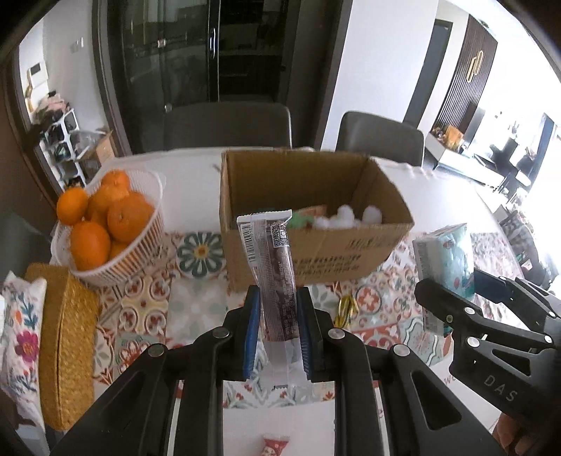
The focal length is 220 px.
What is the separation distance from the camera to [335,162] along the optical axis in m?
0.319

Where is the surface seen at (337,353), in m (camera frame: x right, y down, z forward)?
(0.022, 0.043, 0.071)

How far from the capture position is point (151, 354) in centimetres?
6.3

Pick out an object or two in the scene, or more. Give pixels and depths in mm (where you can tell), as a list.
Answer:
- woven golden mat [65,350]
- cardboard box [315,242]: 232 mm
- clear wrapper [275,276]
- small red-and-white wrapped sweet [275,445]
- white basket [119,259]: 250 mm

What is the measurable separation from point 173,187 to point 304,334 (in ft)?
1.535

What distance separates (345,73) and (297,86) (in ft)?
1.301

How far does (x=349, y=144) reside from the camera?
616 millimetres

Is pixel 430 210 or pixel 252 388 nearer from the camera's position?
pixel 252 388

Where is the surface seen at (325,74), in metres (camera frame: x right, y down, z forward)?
(0.302, -1.054, 1.063)

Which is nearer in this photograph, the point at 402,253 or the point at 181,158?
the point at 402,253

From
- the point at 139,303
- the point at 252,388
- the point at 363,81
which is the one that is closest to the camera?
the point at 252,388

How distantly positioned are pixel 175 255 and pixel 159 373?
325mm

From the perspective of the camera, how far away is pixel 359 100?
1148 mm

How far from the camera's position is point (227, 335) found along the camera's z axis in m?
0.077

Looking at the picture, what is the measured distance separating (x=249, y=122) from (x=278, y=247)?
0.528 meters

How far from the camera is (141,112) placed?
1.145 m

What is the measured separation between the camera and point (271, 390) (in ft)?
0.787

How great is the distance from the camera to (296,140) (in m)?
1.663
